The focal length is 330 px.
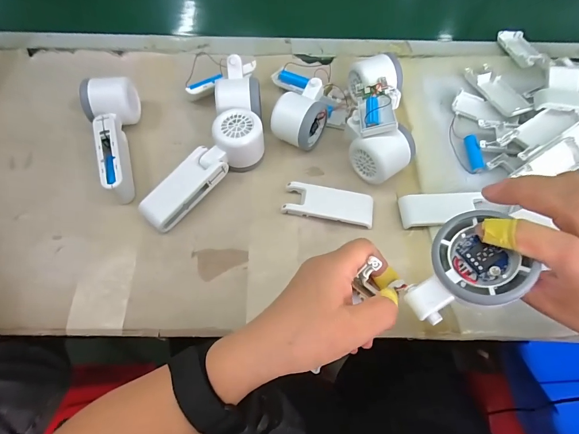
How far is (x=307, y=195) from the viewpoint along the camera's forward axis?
1.254 feet

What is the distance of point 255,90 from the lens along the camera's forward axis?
402mm

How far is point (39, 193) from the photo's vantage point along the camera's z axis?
1.270 ft

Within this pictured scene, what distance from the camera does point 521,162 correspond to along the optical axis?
389mm

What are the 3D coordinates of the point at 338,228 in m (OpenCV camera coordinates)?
(0.056, 0.013, 0.383)

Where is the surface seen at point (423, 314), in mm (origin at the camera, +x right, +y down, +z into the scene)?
(92, 67, 229)

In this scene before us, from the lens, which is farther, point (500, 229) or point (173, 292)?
point (173, 292)

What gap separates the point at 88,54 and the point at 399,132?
0.45 meters

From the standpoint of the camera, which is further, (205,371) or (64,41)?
(64,41)

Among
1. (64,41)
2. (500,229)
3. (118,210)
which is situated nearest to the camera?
(500,229)

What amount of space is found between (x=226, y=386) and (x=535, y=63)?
1.824 feet

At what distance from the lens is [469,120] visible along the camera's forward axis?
0.44 metres

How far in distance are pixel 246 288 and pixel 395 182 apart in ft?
0.71

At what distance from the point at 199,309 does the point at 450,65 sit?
47.1cm

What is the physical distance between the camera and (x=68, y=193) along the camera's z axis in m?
0.39

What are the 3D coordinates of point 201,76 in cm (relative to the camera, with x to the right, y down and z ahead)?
(-11.7, -18.6, 44.1)

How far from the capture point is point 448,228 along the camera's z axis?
0.22m

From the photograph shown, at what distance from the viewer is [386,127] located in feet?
1.16

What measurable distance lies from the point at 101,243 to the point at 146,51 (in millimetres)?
301

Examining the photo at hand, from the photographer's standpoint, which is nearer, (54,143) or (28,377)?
(54,143)

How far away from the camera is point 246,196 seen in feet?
1.30

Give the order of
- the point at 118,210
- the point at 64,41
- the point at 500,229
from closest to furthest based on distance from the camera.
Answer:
the point at 500,229
the point at 118,210
the point at 64,41
